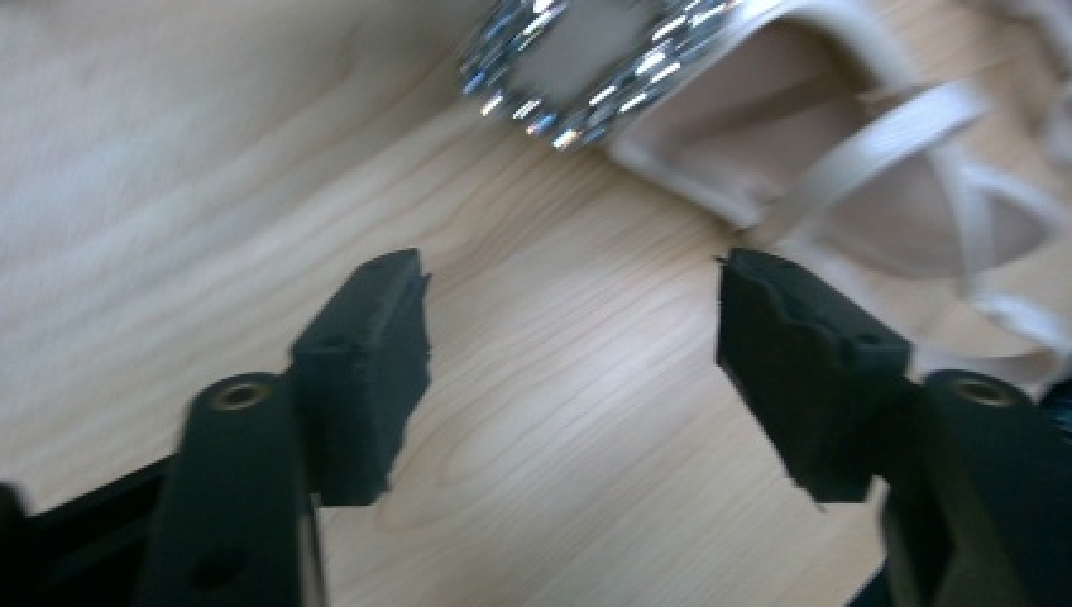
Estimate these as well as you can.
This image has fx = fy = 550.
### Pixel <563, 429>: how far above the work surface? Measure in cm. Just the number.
0.0

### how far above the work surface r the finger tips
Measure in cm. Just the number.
7.2

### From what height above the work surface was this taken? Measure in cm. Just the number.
17.4

